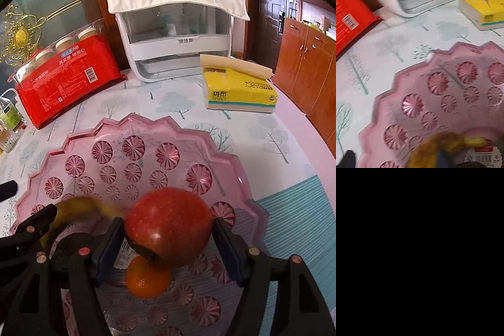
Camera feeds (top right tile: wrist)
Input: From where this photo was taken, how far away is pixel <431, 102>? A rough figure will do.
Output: 18 cm
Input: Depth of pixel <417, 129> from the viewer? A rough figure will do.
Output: 17 cm
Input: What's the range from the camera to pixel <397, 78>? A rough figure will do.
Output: 17 cm
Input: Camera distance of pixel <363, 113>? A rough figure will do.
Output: 24 cm
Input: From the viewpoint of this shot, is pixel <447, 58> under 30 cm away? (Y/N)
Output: Y
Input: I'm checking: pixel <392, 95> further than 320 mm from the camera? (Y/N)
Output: N
